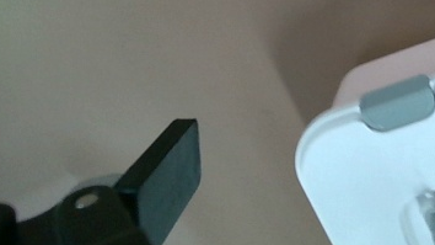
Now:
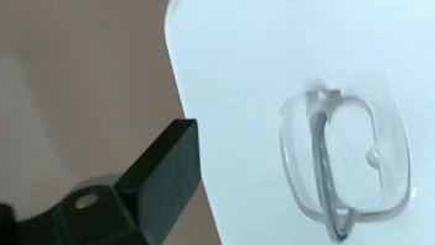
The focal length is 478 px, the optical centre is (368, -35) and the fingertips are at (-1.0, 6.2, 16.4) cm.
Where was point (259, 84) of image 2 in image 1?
[380, 200]
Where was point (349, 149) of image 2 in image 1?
out of view
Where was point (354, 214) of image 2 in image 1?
out of view
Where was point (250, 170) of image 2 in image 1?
out of view
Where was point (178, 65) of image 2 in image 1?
[315, 200]
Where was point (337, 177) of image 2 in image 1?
out of view
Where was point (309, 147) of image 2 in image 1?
[430, 240]
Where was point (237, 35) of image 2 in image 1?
[354, 167]
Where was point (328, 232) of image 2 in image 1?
out of view
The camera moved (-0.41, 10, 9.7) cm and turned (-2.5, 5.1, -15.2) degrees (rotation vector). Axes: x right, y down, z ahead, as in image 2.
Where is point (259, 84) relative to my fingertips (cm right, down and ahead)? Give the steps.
Match in image 1: (380, 200)
Lens distortion: small
Corrected for the turn = (380, 200) rotated by (2.5, -5.1, 15.2) degrees = (279, 166)
Parallax in y = 166 - 84 = 82 px
Pixels from centre = 166 - (-35) = 201 px
Depth = (focal length × move down - pixels from centre × move ahead) / parallax = (478 × 10 - 201 × 9.7) / 82 = (4780 - 1949.7) / 82 = 2830.3 / 82 = 34.5 cm
Right of the camera = (x - centre x) × depth / focal length = (259 - 368) × 34.5 / 478 = -7.9 cm
Down from the camera = (y - centre y) × depth / focal length = (84 - (-35)) × 34.5 / 478 = 8.6 cm
Offset = (right, down, depth) - fingertips = (-7.9, 8.6, 34.5) - (-1.0, 6.2, 16.4) = (-6.9, 2.4, 18.1) cm
Is that point where the fingertips would close? no
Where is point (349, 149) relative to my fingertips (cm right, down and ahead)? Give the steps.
Match in image 1: out of view, so can't triangulate
Depth by eye ≈ 36.2 cm
Right of the camera = (x - centre x) × depth / focal length = (349 - 368) × 36.2 / 478 = -1.4 cm
Down from the camera = (y - centre y) × depth / focal length = (149 - (-35)) × 36.2 / 478 = 13.9 cm
Offset = (right, down, depth) - fingertips = (-1.4, 13.9, 36.2) - (-1.0, 6.2, 16.4) = (-0.4, 7.7, 19.8) cm
Is that point where the fingertips would close? no
